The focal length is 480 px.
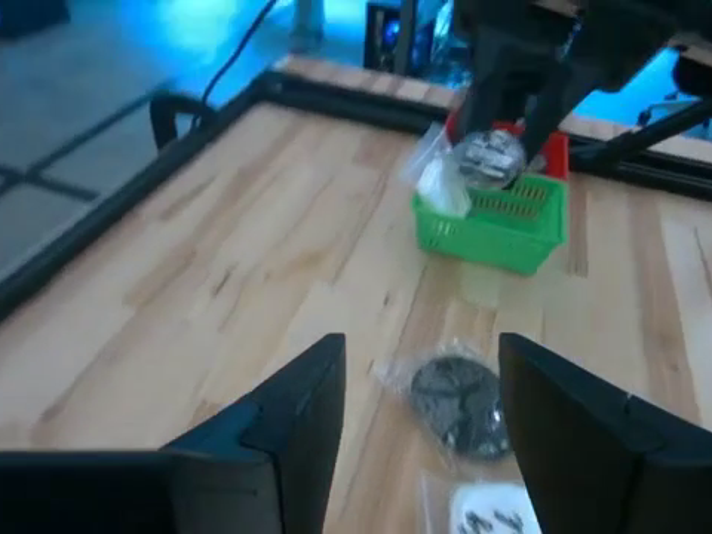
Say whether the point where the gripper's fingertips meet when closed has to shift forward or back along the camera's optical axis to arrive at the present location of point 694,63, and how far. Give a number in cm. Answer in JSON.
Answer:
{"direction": "forward", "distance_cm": 8.4}

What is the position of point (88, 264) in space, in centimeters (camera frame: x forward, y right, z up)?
(47.5, -25.6, 0.2)

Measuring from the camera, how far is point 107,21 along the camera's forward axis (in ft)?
10.71

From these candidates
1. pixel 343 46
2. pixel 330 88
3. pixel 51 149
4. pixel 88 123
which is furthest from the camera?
pixel 343 46

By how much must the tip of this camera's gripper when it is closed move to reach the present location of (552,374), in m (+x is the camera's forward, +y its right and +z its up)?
(-0.028, 0.017, 0.002)

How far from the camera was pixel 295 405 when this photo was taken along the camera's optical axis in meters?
0.07

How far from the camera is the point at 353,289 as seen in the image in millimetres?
465

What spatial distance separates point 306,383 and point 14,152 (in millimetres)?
2556

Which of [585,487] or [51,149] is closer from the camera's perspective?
[585,487]

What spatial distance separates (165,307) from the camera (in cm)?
44.1

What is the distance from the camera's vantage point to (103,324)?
1.391 ft

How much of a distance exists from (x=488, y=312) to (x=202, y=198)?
0.34 m

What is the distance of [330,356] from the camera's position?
9.0 centimetres

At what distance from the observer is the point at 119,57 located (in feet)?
9.41

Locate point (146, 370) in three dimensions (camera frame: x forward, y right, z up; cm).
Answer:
(39.2, -16.7, -8.2)

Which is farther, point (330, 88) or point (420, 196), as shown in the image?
point (330, 88)

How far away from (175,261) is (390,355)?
23.3 centimetres

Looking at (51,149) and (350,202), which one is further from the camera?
(51,149)

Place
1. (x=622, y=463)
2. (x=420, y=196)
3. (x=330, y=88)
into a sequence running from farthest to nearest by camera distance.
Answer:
(x=330, y=88)
(x=420, y=196)
(x=622, y=463)

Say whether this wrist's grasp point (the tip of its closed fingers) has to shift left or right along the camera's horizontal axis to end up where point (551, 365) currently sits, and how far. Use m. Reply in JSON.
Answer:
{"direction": "right", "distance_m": 0.018}

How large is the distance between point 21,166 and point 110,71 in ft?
3.09

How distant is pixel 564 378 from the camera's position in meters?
0.08

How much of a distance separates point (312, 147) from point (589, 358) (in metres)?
0.43

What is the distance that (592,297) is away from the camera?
18.46 inches

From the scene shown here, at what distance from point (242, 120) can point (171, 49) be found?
270.0 centimetres

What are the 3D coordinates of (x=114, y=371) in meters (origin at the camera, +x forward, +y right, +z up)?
(0.390, -0.190, -0.083)

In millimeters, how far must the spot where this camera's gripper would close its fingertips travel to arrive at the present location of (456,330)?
335
